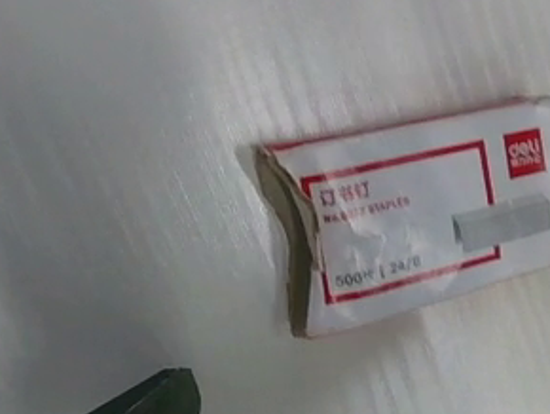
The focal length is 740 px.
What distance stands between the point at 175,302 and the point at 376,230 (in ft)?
0.150

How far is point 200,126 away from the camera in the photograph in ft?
0.494

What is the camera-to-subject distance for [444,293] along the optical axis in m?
0.170

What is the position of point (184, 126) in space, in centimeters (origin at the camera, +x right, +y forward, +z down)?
(-1.7, 15.0, -1.5)

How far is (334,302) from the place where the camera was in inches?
6.29

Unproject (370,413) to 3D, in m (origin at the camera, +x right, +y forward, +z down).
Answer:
(0.022, 0.167, 0.048)

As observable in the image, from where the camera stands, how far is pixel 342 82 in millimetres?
159

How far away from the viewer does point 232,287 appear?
15.5 centimetres

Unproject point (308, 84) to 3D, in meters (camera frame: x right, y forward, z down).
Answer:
(0.007, 0.157, -0.025)

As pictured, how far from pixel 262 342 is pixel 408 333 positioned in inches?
1.40

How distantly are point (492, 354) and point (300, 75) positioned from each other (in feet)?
0.269

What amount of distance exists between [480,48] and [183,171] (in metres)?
0.073

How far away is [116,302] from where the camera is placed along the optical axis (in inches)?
5.81

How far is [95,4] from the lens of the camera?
0.143 m

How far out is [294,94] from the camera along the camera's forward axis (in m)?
0.156

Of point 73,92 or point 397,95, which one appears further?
point 397,95

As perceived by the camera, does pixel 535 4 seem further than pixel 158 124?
Yes

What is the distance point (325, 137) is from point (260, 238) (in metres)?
0.025

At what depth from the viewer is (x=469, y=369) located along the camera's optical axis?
0.175m

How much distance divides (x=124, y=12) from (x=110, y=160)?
0.027 metres

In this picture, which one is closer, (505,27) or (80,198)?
(80,198)
